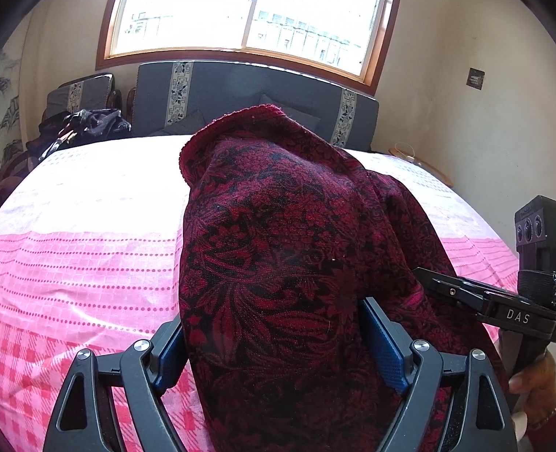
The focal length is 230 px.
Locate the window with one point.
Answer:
(238,23)

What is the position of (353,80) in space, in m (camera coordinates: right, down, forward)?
(0.524, -1.033, 1.281)

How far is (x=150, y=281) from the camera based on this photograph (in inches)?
6.57

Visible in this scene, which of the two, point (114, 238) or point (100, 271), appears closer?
point (100, 271)

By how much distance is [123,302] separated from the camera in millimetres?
143

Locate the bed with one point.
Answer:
[77, 267]

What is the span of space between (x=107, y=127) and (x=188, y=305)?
0.978 m

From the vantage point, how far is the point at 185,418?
0.093 m

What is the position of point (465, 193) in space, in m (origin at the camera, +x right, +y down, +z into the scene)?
(1.415, -0.267, 1.252)

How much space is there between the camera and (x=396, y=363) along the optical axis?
2.49 inches

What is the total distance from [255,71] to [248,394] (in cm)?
132.9

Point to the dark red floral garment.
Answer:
[278,245]

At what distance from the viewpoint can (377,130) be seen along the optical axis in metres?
1.524

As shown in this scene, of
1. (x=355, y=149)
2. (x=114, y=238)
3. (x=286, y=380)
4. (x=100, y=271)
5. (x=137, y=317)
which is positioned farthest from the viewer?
(x=355, y=149)

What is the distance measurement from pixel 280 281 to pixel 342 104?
142.3 cm

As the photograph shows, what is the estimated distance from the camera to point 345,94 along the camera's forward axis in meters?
1.180

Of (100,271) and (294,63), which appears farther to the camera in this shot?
(294,63)

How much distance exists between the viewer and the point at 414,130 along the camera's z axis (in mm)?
1561

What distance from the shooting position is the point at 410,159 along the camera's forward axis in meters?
1.246

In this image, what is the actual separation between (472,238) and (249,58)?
1.411 m
